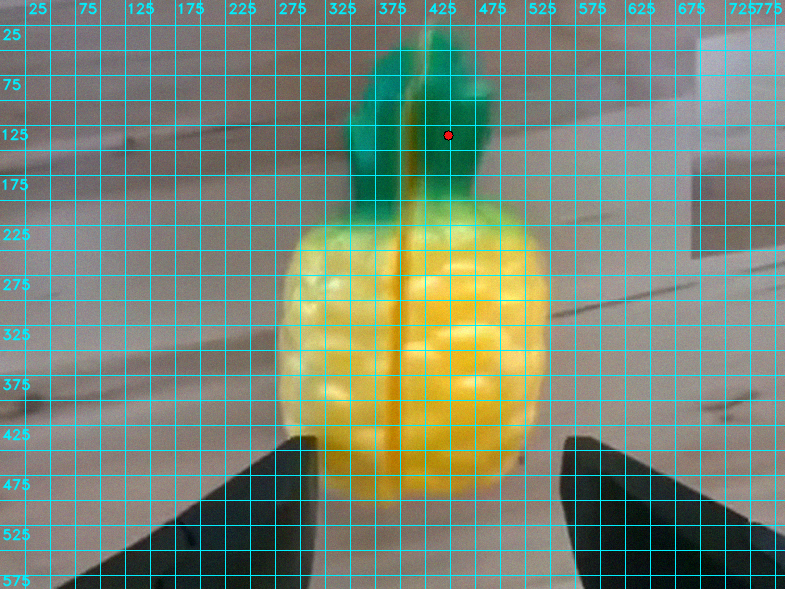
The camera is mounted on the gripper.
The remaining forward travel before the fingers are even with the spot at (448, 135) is 0.8 inches.
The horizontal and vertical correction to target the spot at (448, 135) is 0.0 inches to the left and 2.1 inches up.
